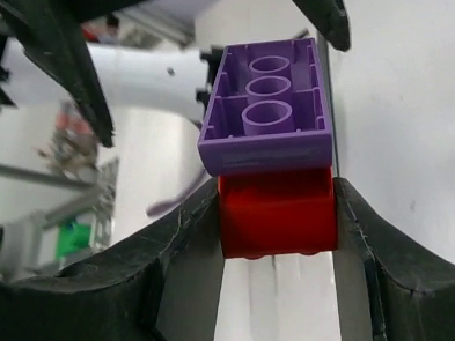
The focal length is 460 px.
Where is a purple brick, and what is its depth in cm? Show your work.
Location: (268, 117)
Opposite edges: (206, 111), (327, 102)
Span in the image = √((327 - 206)² + (111 - 102)²) = 121 px
Actual span ≈ 3.0 cm
Depth = focal length × actual span / span in the image = 460 × 3.0 / 121 = 11.4 cm
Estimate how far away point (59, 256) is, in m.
0.942
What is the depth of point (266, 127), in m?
0.106
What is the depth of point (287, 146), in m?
0.106
